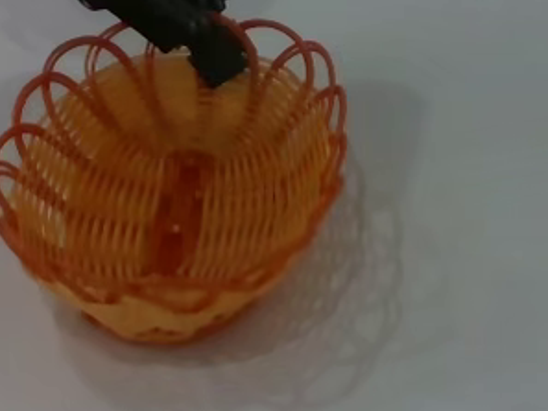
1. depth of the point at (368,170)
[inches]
The estimated depth of the point at (368,170) from the camera is 18.1 in.
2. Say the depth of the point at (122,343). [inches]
In this image, the depth of the point at (122,343) is roughly 14.9 in.
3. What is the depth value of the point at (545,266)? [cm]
From where the picture was taken, the point at (545,266) is about 40.5 cm away.
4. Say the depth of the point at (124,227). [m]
The range from the camera to the point at (124,227) is 0.414 m.
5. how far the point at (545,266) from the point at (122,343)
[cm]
The distance of the point at (545,266) from the point at (122,343) is about 15.3 cm.
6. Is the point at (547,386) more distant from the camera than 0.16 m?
yes
